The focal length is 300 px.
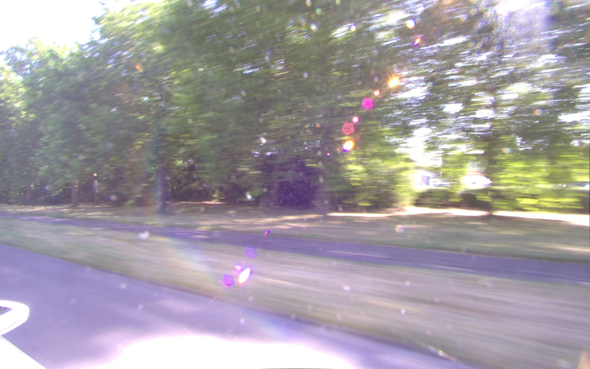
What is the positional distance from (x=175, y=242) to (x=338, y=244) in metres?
4.92

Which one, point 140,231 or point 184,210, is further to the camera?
point 184,210

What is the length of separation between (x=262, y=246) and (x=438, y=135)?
43.2ft

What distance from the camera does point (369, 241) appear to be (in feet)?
31.0

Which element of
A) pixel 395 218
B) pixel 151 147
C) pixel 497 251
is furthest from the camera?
pixel 151 147

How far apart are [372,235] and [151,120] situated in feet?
60.2

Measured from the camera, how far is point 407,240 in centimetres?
946

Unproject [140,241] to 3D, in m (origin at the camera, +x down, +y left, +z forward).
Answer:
(1.51, 4.75, 9.27)

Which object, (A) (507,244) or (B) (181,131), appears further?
(B) (181,131)

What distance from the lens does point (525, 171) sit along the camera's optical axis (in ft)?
60.5

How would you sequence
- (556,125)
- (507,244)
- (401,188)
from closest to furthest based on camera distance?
(507,244) < (556,125) < (401,188)

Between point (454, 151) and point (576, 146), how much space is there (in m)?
7.51

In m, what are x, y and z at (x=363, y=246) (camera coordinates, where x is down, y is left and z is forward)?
(1.60, -2.03, 8.95)

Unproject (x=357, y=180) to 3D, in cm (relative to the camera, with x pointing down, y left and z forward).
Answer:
(-60, -413, 1996)

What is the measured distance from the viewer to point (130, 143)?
18.4 metres

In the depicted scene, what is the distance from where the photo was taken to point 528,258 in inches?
281

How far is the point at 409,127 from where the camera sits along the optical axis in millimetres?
10559

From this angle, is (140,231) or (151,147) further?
(151,147)

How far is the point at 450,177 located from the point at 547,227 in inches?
378

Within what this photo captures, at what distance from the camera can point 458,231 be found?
11.6m

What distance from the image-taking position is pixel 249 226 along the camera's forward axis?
44.8 ft

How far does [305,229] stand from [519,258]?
281 inches

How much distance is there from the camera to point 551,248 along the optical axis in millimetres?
8150
